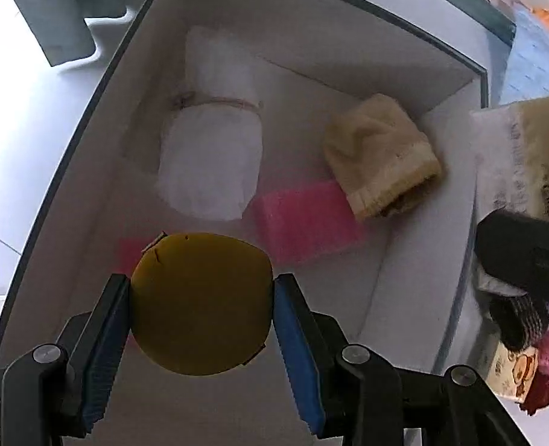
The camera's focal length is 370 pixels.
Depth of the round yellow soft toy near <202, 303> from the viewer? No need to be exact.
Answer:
4 inches
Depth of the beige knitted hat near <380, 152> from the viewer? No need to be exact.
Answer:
9 inches
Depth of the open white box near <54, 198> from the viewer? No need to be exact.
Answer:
5 inches
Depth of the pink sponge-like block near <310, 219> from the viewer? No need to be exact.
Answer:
9 inches
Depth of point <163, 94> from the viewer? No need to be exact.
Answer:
9 inches
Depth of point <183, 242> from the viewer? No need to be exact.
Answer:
4 inches
